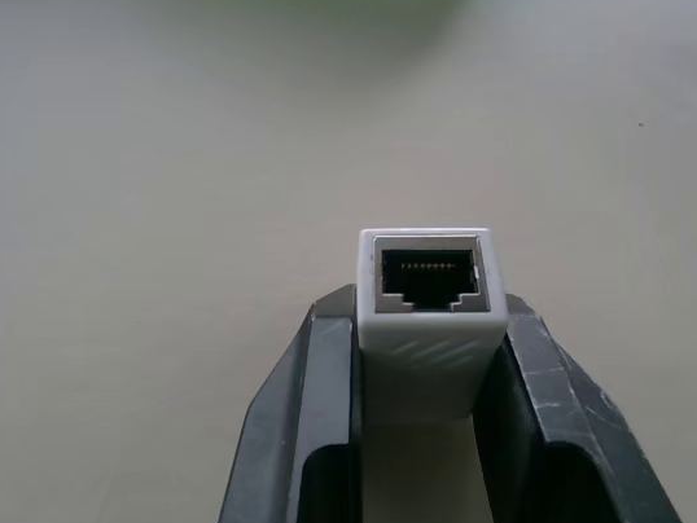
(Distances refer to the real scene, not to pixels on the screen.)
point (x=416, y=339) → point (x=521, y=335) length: 16 mm
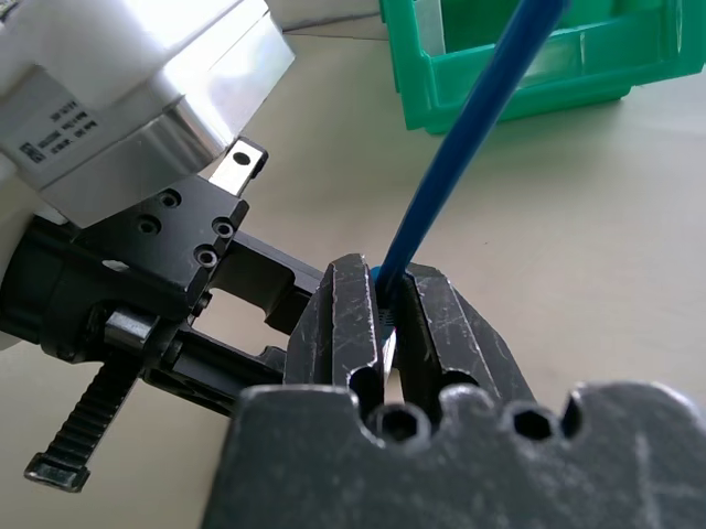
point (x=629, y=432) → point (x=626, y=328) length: 131 mm
